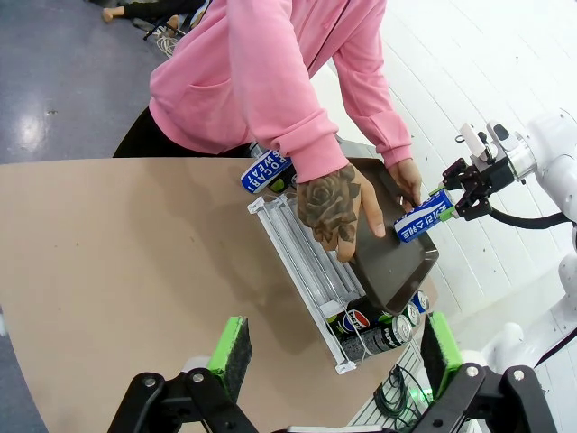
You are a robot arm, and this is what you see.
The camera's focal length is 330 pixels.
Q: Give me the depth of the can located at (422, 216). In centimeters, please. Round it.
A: 62cm
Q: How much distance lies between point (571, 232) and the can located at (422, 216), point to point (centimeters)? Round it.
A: 156cm
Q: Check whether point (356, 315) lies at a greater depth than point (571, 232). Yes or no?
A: no
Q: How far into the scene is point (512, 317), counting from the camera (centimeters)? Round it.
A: 165cm
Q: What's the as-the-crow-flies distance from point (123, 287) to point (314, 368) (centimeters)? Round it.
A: 35cm
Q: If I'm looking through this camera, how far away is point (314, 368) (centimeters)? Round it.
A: 55cm
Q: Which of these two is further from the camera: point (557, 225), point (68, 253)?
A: point (557, 225)
